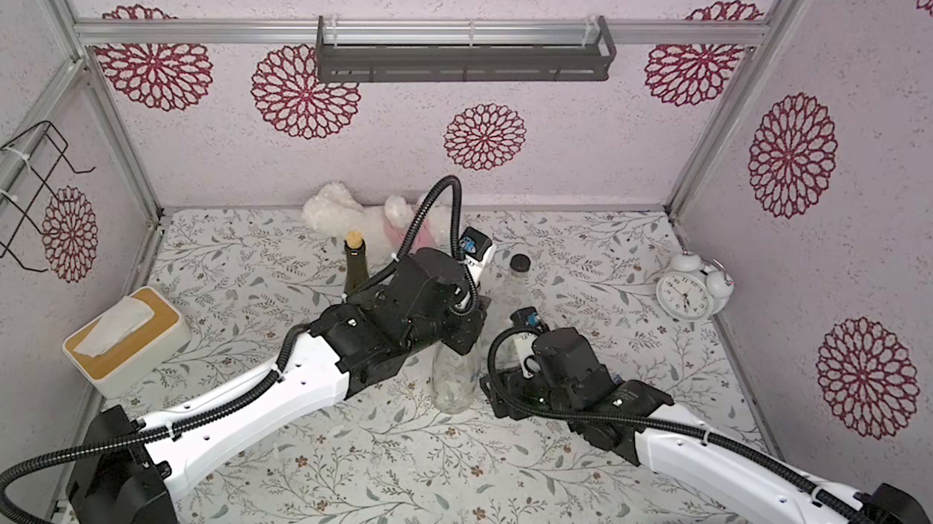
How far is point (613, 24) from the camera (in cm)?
93.7
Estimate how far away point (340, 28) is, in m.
0.94
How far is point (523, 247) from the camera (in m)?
1.18
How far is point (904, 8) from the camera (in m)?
0.72
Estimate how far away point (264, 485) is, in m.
0.86
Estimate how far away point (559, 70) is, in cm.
89.1
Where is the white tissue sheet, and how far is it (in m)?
(126, 315), 0.990 m
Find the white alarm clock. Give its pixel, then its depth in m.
(691, 289), 0.999 m
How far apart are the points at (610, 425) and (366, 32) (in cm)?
71.9
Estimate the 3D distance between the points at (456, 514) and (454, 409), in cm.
16.4
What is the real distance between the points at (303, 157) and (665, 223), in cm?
80.8
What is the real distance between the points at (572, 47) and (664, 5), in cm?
15.8
